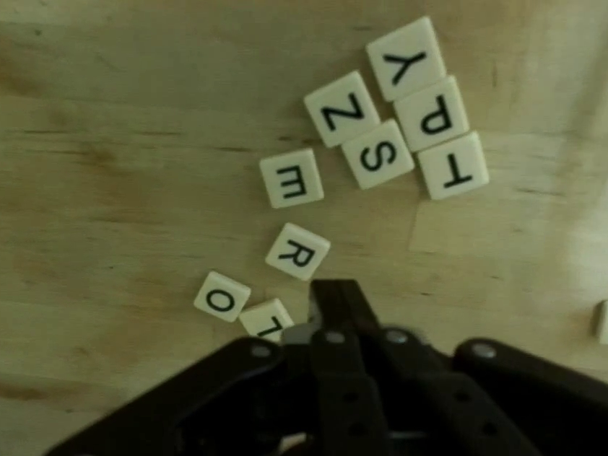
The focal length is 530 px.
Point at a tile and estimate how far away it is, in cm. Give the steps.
Position in the image: (339, 103)
Edge pixels: (314, 123), (370, 97)
Size in pixels = √((370 - 314)² + (123 - 97)²) = 62 px
Physical size ≈ 1.9 cm
Depth = focal length · physical size / size in pixels = 530 · 1.9 / 62 = 16.2 cm
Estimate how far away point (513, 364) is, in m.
0.11
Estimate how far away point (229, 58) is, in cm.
16.8
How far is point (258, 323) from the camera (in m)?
0.22
